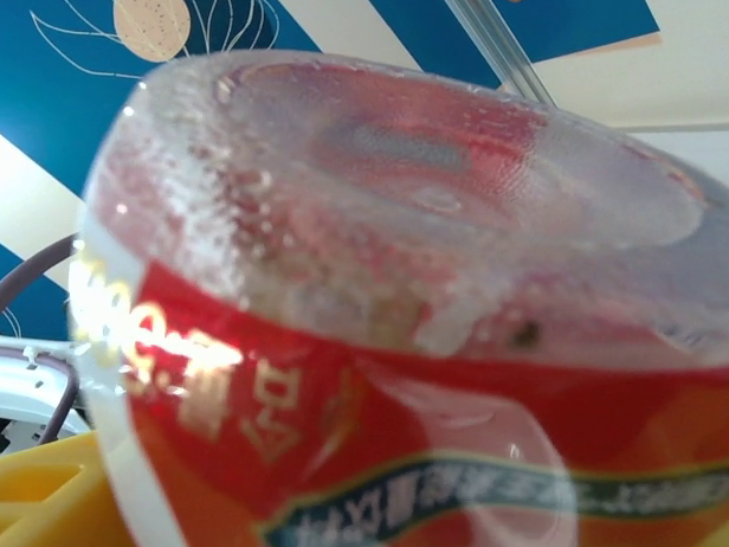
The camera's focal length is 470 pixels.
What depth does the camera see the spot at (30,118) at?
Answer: 588 mm
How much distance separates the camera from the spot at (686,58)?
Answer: 546 mm
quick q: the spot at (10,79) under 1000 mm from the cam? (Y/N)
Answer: Y
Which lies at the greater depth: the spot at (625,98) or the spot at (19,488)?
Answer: the spot at (625,98)
